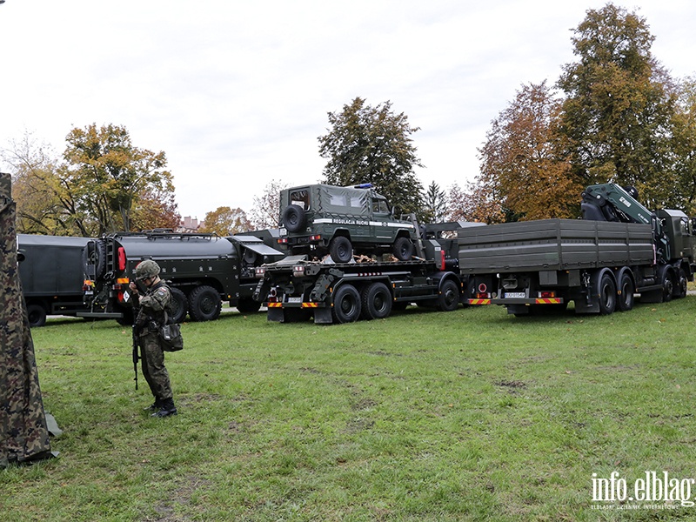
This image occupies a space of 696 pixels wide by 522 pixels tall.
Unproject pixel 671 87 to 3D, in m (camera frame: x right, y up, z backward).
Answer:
(15.38, 8.26, -32.07)

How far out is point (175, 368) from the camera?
9338mm

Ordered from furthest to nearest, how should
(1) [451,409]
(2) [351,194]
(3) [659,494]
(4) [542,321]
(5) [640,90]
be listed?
(5) [640,90], (2) [351,194], (4) [542,321], (1) [451,409], (3) [659,494]

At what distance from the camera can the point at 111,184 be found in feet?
108

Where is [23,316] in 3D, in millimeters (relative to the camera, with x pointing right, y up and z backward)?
(-2555, -436, -5234)

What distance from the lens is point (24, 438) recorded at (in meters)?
5.08

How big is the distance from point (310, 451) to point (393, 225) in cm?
1387

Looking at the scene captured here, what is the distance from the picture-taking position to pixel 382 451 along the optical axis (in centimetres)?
510

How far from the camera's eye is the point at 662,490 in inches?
161

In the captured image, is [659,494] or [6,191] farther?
[6,191]

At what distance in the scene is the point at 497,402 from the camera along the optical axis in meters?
6.56

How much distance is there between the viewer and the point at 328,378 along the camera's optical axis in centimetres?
831

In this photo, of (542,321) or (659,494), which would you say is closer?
(659,494)

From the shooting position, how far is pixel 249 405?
22.5 ft

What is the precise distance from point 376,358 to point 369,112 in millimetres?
30026

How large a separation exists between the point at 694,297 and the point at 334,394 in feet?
50.8

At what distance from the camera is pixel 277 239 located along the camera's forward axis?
1857cm

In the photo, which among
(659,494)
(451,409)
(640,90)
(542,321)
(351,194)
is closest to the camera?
(659,494)

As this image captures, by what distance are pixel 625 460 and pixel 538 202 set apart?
24690mm

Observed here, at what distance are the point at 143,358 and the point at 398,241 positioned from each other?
42.6 ft

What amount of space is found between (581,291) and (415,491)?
10880 mm

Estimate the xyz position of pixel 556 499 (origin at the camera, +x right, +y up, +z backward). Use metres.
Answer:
(1.24, -1.43, -4.01)

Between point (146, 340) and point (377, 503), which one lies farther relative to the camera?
point (146, 340)
